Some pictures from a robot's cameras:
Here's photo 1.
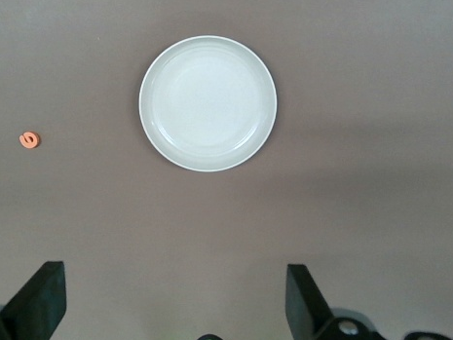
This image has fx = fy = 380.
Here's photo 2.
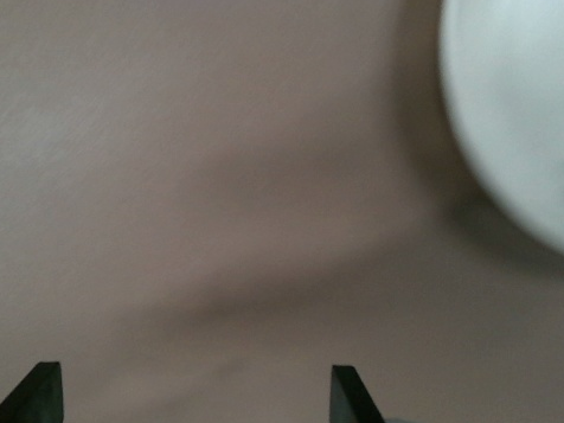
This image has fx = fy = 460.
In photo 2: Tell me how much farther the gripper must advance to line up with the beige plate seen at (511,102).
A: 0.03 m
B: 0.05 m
B
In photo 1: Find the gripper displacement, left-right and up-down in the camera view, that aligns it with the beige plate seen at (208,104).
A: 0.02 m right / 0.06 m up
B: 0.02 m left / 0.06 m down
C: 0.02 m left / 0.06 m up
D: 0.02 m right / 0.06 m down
A
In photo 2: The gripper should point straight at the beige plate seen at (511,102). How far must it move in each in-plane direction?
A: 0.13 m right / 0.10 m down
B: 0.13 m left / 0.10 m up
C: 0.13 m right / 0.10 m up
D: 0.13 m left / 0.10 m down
C
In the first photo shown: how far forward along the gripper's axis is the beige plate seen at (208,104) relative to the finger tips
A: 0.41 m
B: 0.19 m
A
